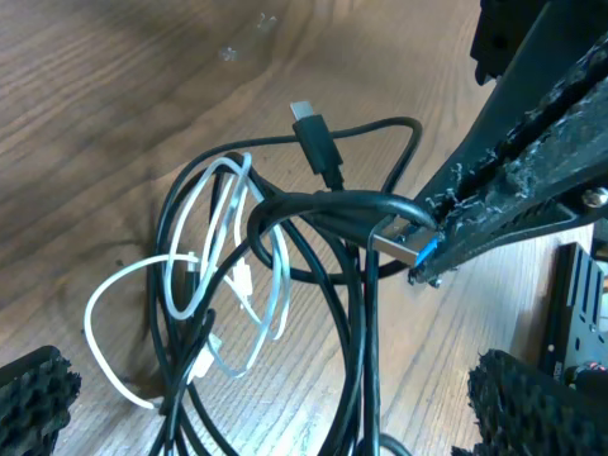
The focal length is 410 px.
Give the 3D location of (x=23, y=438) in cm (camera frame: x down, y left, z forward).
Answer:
(4.2, 5.6, 7.7)

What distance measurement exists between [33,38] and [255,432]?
0.292 meters

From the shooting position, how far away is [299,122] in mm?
142

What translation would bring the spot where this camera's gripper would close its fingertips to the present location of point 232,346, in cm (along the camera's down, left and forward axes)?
(4.4, 4.0, 17.2)

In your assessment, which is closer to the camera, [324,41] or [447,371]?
[447,371]

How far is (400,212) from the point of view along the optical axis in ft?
0.356

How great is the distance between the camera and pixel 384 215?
11.4cm

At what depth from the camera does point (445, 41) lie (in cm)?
55.6

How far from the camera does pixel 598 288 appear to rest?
1.732 feet

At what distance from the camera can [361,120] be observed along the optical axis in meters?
0.409

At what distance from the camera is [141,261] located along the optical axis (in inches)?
9.64

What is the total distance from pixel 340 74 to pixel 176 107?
7.28 inches

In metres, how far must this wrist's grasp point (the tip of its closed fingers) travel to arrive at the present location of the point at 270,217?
0.054

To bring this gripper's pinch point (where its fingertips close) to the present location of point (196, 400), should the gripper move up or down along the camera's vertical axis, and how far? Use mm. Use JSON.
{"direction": "down", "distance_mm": 66}

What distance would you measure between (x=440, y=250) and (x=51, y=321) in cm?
20.6

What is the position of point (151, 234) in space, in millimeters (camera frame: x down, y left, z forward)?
(4, 99, 259)

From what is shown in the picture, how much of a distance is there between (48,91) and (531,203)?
27.5 centimetres

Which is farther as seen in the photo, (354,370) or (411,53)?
(411,53)

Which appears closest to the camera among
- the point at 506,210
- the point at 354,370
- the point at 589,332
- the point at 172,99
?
the point at 506,210

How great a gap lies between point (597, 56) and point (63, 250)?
0.249m

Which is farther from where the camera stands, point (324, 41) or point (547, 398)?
point (324, 41)

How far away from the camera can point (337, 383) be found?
0.989ft

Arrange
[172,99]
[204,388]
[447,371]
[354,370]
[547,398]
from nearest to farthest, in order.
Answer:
[547,398]
[354,370]
[204,388]
[172,99]
[447,371]

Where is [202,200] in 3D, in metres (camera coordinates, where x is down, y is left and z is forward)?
(-0.019, 0.072, 0.286)

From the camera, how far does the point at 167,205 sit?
10.39 inches

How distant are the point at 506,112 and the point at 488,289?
36.4cm

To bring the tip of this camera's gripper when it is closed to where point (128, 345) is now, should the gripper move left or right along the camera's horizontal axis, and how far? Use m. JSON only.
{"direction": "left", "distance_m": 0.095}
